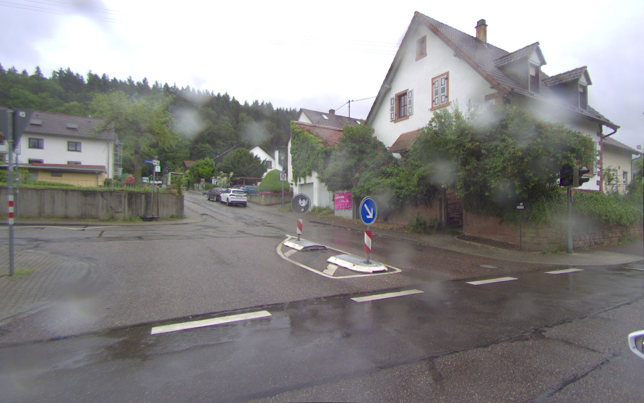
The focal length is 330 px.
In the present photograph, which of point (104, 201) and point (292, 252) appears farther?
point (104, 201)

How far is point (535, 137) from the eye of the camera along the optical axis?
1013cm

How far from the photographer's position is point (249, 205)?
30279 millimetres

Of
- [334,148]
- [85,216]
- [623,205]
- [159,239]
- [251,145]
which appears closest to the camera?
[159,239]

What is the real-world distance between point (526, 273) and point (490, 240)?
1594 millimetres

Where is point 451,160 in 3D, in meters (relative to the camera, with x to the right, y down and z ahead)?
(4.63, -1.52, 12.05)

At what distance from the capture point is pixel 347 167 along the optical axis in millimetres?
19350

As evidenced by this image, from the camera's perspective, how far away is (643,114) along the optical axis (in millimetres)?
17285

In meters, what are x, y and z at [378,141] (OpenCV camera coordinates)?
(3.32, -3.64, 20.14)

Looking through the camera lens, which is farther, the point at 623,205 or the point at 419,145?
the point at 623,205

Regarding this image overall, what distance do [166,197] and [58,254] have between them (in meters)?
10.8

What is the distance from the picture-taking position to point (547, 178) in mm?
11489

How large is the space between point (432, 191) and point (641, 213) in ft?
37.5

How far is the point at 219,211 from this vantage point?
23.2 meters

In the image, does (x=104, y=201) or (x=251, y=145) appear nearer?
(x=104, y=201)

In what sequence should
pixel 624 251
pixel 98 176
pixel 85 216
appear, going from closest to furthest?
1. pixel 624 251
2. pixel 85 216
3. pixel 98 176

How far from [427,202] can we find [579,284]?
6651mm

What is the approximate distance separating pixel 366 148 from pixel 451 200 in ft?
19.2

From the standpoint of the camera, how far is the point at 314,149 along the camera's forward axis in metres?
24.2

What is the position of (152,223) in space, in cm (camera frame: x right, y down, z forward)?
(-759, 83, 1453)

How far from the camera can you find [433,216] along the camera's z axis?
14.9 m

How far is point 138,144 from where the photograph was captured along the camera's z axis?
70.6ft

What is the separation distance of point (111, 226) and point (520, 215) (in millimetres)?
15268
